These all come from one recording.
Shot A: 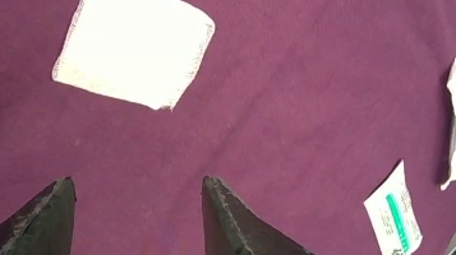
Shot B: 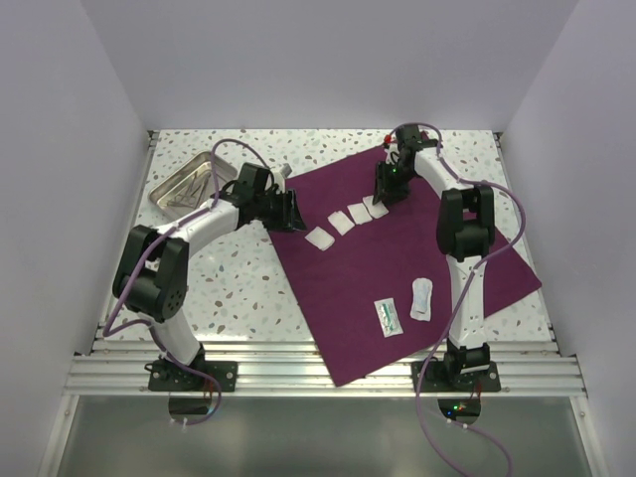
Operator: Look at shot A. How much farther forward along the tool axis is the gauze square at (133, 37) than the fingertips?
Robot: 3.4 inches
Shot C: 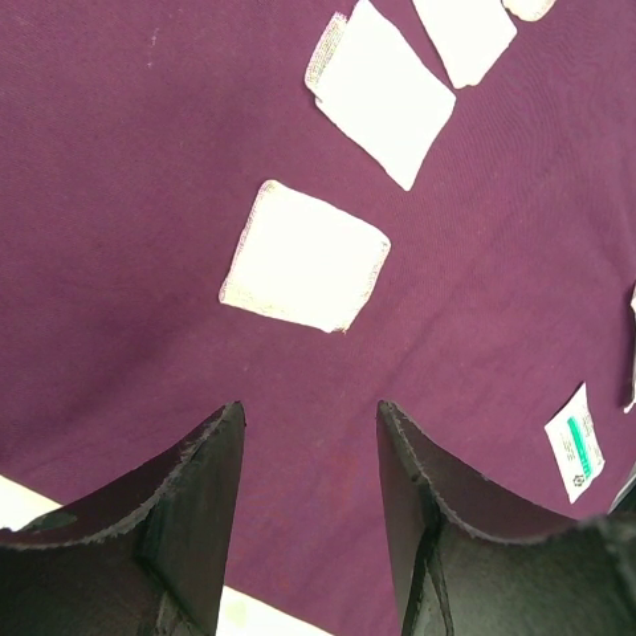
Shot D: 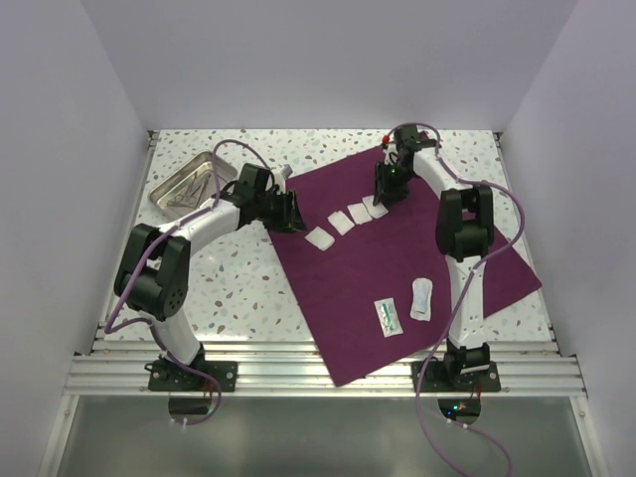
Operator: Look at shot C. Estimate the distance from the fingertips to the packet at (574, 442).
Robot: 11.9 inches
